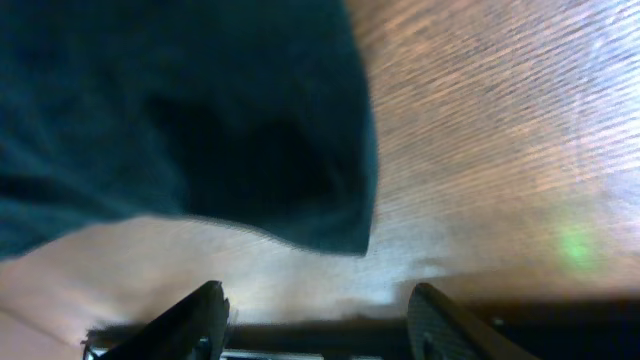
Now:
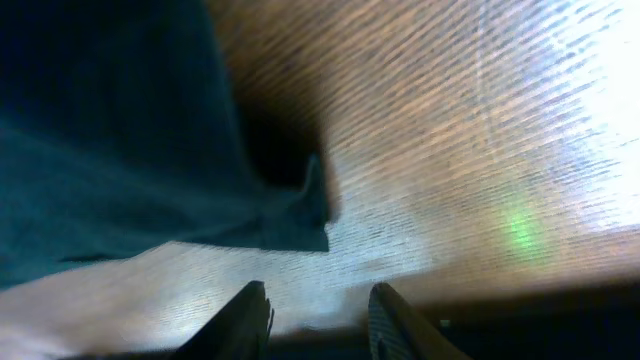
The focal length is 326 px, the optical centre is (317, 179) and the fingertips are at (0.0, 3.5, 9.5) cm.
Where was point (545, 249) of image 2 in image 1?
[601, 261]
